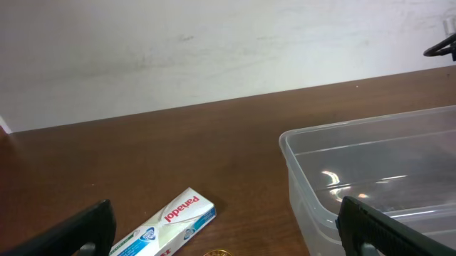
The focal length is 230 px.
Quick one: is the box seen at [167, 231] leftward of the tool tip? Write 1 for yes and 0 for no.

1

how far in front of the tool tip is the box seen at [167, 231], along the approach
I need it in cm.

10.7

